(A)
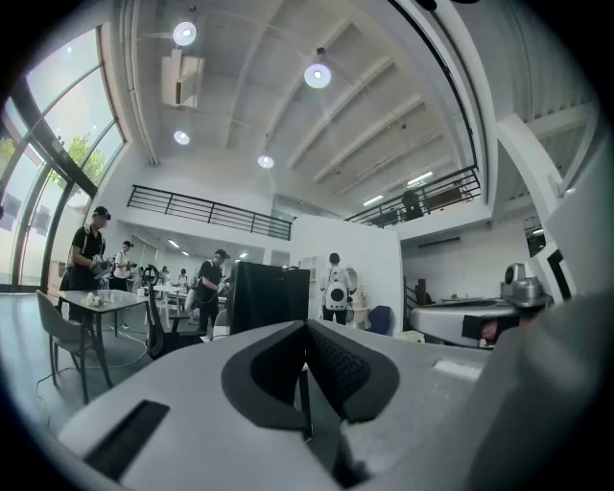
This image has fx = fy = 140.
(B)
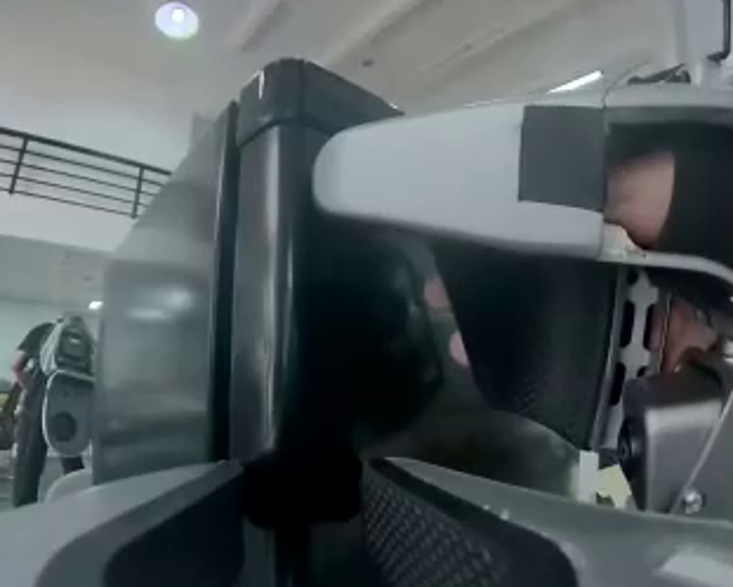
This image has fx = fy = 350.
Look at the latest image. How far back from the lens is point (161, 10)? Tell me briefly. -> 10.3 feet, roughly.
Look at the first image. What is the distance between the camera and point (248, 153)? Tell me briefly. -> Point (248, 153) sits about 17.8 feet away.
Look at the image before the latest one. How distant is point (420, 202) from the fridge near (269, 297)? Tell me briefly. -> Just about 16.3 feet.
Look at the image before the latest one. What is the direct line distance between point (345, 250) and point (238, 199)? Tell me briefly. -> Estimated: 14.6 feet.
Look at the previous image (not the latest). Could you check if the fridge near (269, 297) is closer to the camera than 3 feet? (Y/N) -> Y.
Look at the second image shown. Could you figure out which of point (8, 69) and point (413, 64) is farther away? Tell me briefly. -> Point (413, 64) is further.
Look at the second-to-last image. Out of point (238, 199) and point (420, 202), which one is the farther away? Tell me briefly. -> Point (238, 199) is further.
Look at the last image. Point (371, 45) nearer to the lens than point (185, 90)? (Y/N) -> N.
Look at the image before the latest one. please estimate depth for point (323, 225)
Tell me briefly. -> About 13.7 feet from the camera.
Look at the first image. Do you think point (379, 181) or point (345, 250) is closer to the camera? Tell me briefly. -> Point (345, 250) is in front.
